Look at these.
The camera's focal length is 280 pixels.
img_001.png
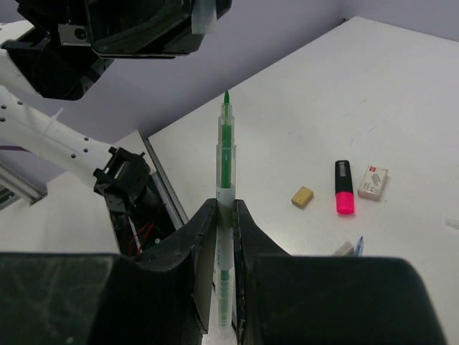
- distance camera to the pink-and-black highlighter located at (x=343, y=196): 0.44 m
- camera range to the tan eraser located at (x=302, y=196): 0.47 m
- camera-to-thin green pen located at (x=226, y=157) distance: 0.14 m
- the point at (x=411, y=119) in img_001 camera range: 0.52 m
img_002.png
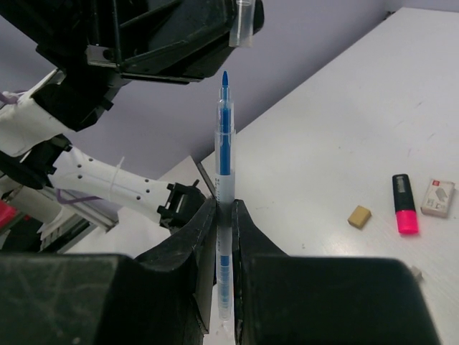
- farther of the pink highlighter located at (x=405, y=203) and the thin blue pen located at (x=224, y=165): the pink highlighter
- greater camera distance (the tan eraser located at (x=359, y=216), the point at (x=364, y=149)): the point at (x=364, y=149)
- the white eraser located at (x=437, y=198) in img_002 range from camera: 0.41 m
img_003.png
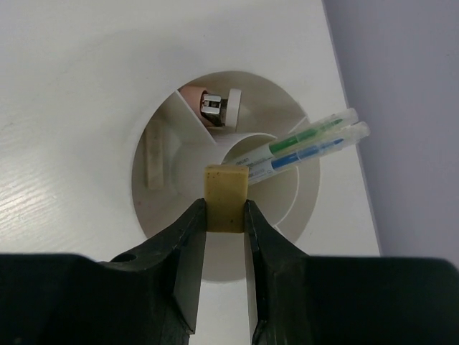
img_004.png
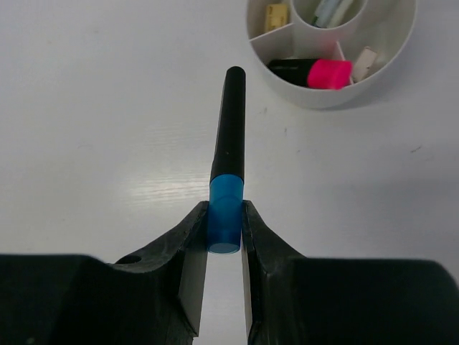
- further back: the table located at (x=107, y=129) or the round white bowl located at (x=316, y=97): the table
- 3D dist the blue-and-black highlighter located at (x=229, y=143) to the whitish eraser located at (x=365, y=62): 0.18 m
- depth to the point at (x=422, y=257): 0.31 m
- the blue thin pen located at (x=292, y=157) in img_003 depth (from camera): 0.17 m
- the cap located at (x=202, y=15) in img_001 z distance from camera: 0.11 m
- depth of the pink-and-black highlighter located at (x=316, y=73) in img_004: 0.25 m
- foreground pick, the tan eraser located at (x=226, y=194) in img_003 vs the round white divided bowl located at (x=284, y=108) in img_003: the tan eraser
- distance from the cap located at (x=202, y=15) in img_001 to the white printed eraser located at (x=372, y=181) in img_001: 0.41 m
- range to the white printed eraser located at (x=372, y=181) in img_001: 0.44 m
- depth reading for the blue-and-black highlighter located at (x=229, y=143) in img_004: 0.15 m
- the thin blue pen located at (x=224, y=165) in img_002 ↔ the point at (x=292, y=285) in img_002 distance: 0.10 m
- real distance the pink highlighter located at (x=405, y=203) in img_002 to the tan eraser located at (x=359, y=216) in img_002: 0.07 m
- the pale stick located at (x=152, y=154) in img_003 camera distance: 0.24 m
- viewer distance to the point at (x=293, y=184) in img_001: 0.50 m
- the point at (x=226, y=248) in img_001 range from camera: 0.15 m
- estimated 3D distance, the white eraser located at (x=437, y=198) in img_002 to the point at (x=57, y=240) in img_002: 1.01 m
